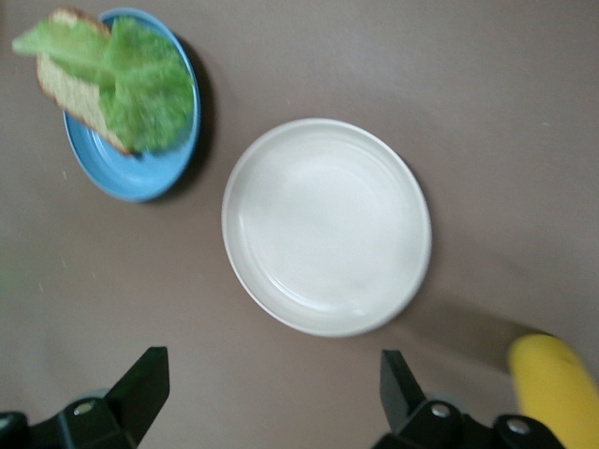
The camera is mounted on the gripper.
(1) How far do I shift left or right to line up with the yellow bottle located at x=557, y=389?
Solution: It's 0.173 m right.
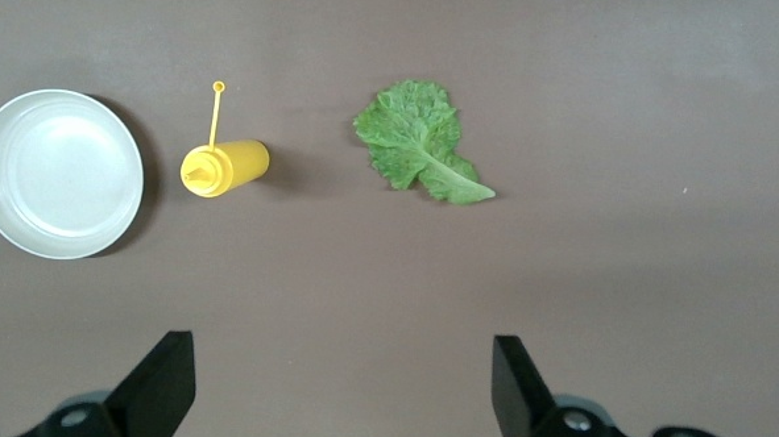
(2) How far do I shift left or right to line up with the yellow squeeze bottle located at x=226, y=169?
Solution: It's 0.127 m left.
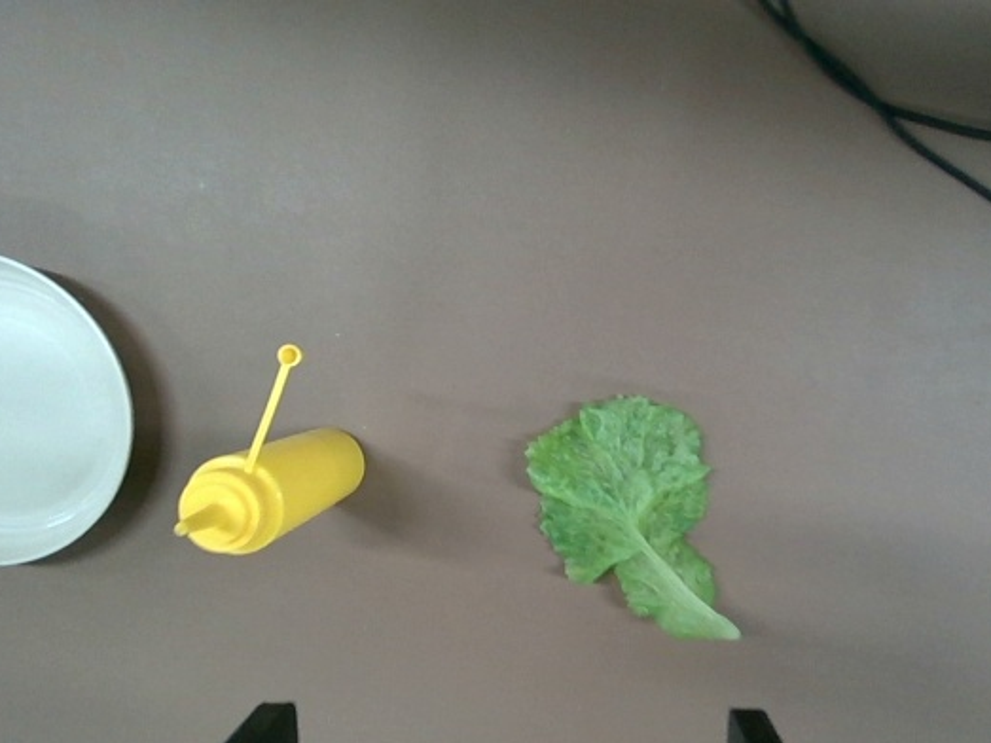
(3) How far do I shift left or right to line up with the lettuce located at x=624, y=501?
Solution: It's 0.049 m right.
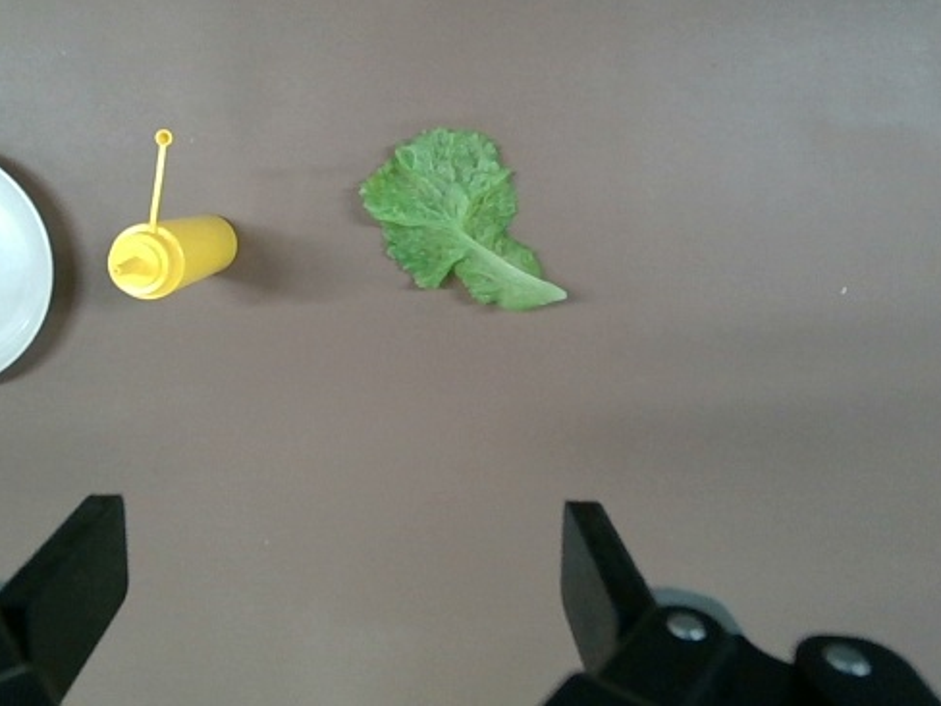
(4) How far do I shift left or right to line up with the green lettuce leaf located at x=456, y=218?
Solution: It's 0.057 m right.
